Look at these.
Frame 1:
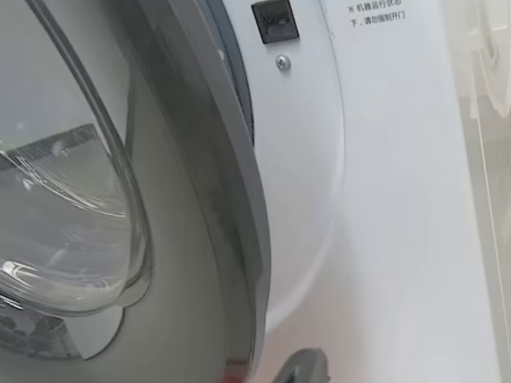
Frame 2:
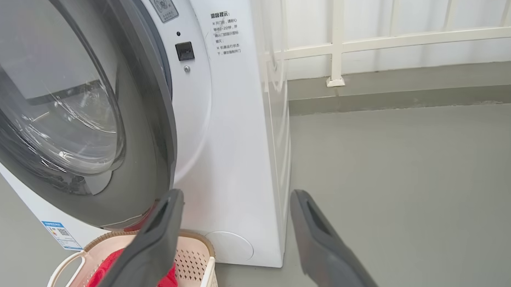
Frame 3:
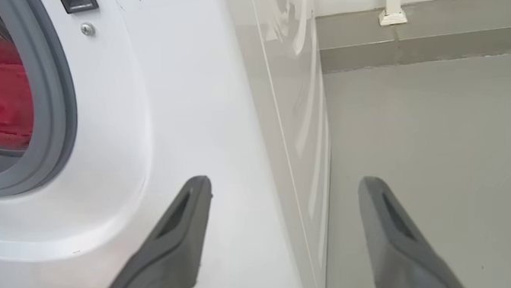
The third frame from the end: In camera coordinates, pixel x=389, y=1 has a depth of 0.305m.
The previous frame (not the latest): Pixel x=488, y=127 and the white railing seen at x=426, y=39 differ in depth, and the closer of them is pixel x=488, y=127.
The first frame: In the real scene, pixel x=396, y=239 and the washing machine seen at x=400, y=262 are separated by 0.019m, point to point.
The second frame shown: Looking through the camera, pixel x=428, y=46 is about 1.343m away.
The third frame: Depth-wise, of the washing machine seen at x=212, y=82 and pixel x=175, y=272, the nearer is pixel x=175, y=272.
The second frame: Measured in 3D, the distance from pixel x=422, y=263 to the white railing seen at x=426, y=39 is 0.963m.
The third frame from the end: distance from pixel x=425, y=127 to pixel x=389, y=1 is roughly 0.067m
